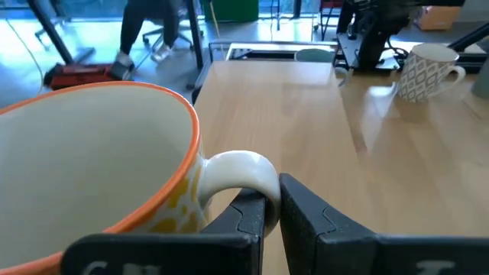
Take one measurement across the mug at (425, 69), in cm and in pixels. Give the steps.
Actual span ~ 11.5 cm
Edges: (415, 46), (436, 94)
Span in the image = sqrt((436 - 415)**2 + (94 - 46)**2) = 52 px
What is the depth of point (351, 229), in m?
0.060
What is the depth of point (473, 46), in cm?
73.2
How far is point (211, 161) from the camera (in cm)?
10.1
